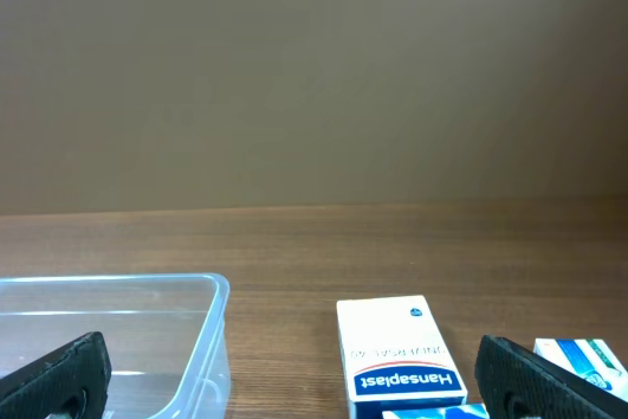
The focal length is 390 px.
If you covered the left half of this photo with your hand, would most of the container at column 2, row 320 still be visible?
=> No.
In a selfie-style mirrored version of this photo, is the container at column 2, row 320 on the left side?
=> No.
